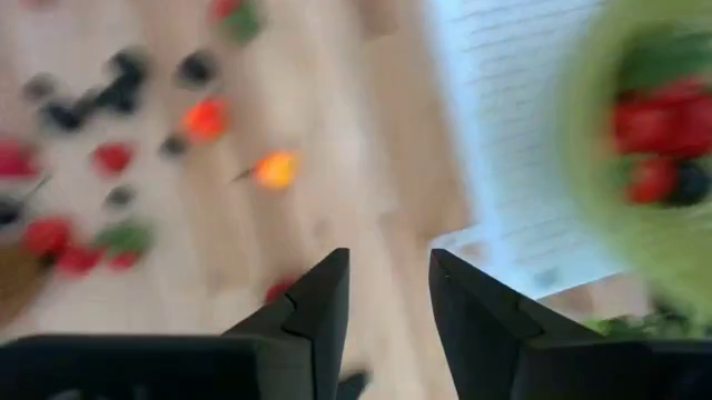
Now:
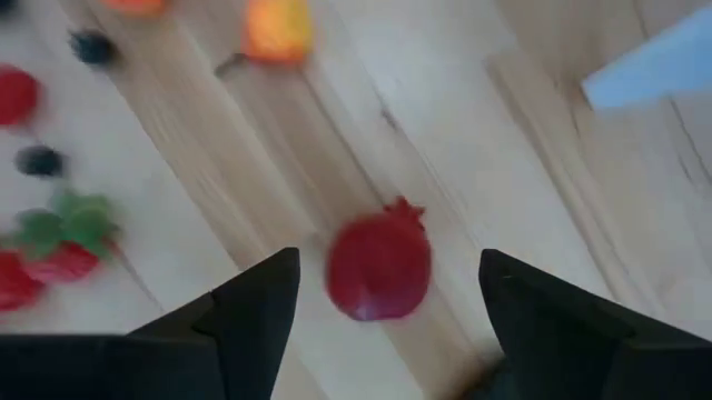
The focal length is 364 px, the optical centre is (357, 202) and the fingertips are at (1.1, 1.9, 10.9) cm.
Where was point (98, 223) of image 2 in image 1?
[142, 244]
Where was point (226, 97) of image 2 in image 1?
[233, 195]
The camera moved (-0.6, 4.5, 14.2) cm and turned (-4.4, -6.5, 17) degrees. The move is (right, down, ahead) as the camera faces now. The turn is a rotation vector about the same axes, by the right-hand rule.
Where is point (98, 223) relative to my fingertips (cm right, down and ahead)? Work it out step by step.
Same point in image 1: (142, 244)
Lens distortion: small
With the camera's turn undone = (142, 244) rotated by (4.4, 6.5, -17) degrees = (212, 266)
Parallax in x = 212 - 98 = 114 px
Pixels from centre = 212 - 357 = -145 px
Depth = (focal length * move right - pixels from centre * move ahead) / parallax = (364 * (-0.6) - (-145) * 14.2) / 114 = (-218.4 - (-2059)) / 114 = 1840.6 / 114 = 16.1 cm
Right of the camera ~ -11.6 cm
Down from the camera ~ 1.0 cm
Offset = (right, down, depth) - fingertips = (-11.6, 1.0, 16.1) - (1.1, 1.9, 10.9) = (-12.7, -0.9, 5.2) cm
Between the fingers? no
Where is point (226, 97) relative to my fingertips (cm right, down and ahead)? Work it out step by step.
Same point in image 1: (233, 195)
Lens distortion: small
With the camera's turn undone = (233, 195) rotated by (4.4, 6.5, -17) degrees = (276, 198)
Parallax in y = 198 - 97 = 101 px
Pixels from centre = 198 - 202 = -4 px
Depth = (focal length * move down - pixels from centre * move ahead) / parallax = (364 * 4.5 - (-4) * 14.2) / 101 = (1638 - (-56.8)) / 101 = 1694.8 / 101 = 16.8 cm
Right of the camera = (x - centre x) * depth / focal length = (226 - 357) * 16.8 / 364 = -6.0 cm
Down from the camera = (y - centre y) * depth / focal length = (97 - 202) * 16.8 / 364 = -4.8 cm
Offset = (right, down, depth) - fingertips = (-6.0, -4.8, 16.8) - (1.1, 1.9, 10.9) = (-7.1, -6.7, 5.9) cm
Between the fingers? no
